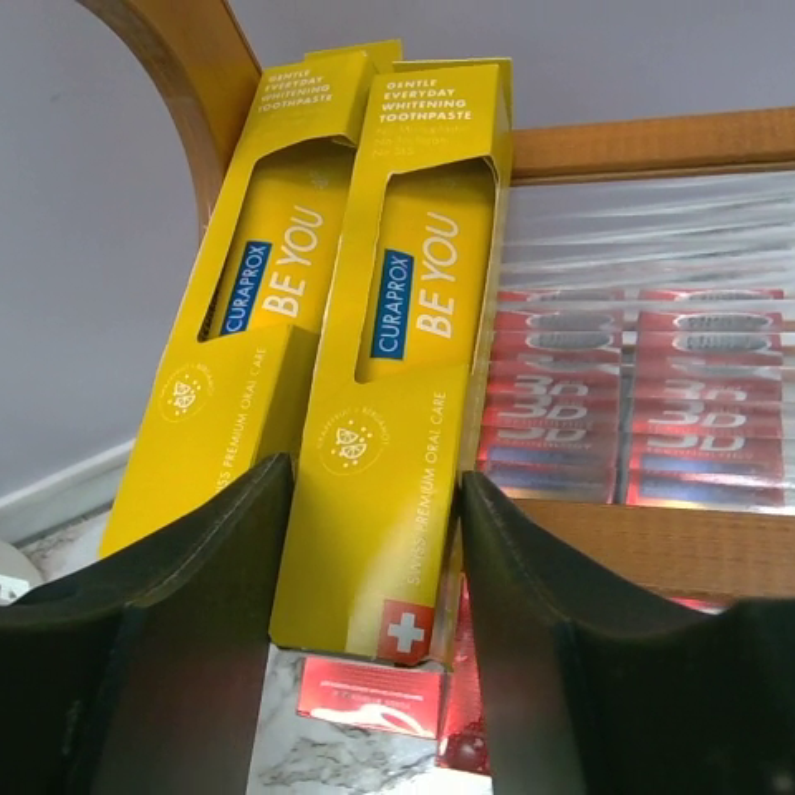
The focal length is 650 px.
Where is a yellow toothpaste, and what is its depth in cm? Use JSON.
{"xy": [436, 227], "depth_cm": 16.8}
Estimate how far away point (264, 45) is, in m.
0.229
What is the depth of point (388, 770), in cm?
28.8
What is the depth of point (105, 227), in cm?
27.3
